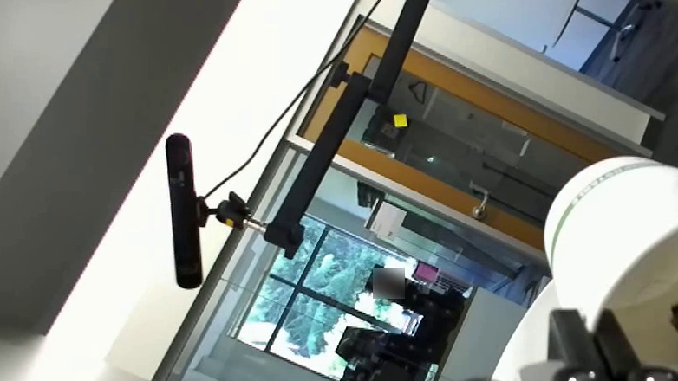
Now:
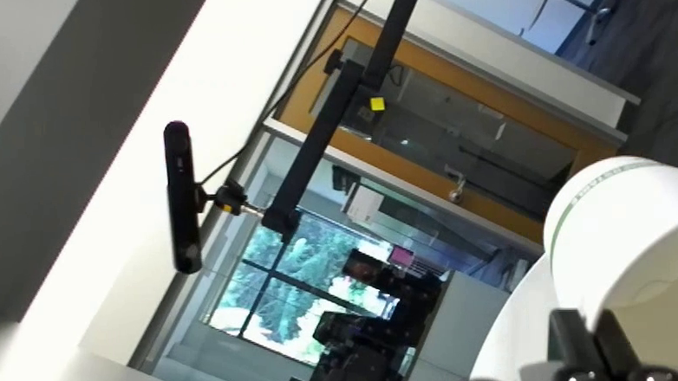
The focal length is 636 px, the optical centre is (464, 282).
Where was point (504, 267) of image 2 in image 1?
[528, 285]
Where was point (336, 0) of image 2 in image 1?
[361, 19]
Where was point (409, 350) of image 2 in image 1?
[432, 366]
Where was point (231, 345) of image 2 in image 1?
[257, 360]
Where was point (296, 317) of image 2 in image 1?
[323, 332]
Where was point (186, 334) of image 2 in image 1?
[214, 348]
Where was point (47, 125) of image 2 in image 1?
[73, 142]
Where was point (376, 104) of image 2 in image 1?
[399, 121]
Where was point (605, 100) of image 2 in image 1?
[629, 116]
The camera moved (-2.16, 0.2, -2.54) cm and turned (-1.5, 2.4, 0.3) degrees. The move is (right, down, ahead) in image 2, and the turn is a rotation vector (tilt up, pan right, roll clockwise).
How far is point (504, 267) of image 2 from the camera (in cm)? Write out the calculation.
Match in image 1: (528, 285)
Lens distortion: small
With the camera's turn undone = (528, 285) rotated by (1.5, -2.4, -0.3) degrees = (501, 268)
Shift in x = 501 - 504 = -3 px, too small to triangulate
Depth by eye ≈ 412.4 cm
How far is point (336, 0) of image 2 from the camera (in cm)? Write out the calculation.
Match in image 1: (361, 19)
Lens distortion: small
With the camera's turn undone = (361, 19) rotated by (1.5, -2.4, -0.3) degrees = (331, -2)
Shift in x = 331 - 336 = -5 px, too small to triangulate
Depth by eye ≈ 360.6 cm
